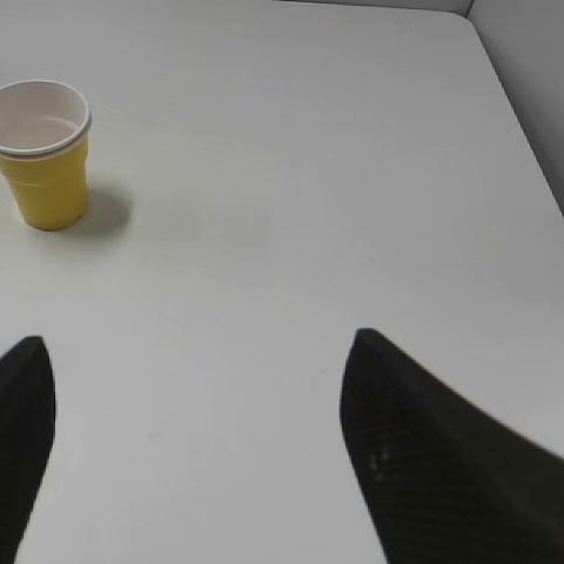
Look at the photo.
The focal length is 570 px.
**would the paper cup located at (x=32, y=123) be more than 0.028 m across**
Yes.

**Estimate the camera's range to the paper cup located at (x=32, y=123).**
About 40.3 cm.

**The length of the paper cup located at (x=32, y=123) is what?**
About 9.7 cm.

